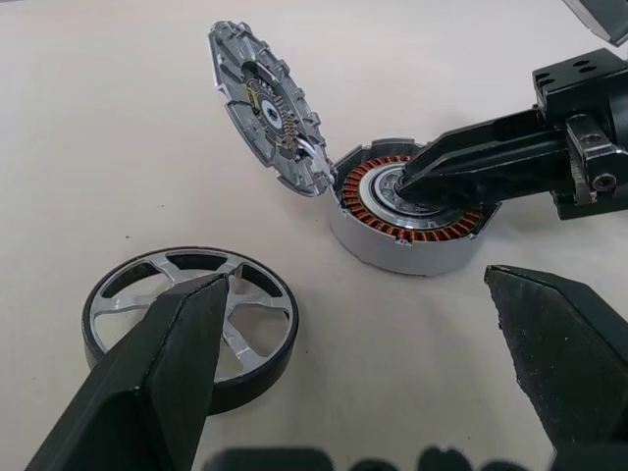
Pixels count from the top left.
Which is farther from the spot the photo was taken from, the lid at (267, 107) or the surface at (268, 388)?
The lid at (267, 107).

What's the distance to the surface at (609, 376) from the camera position in centimeters?
About 6.2 cm.

From this vantage point, how far off is the surface at (619, 323) in centimeters?
About 6.6 cm.

How much distance separates the camera from the surface at (131, 308) in centimeters?
About 14.5 cm.

Estimate how far from the lens the surface at (262, 81) is. Give it in centimeters.
About 18.8 cm.

Estimate the distance that separates the lid at (267, 107) and the surface at (131, 308). Give it in centimeters.
About 10.6 cm.

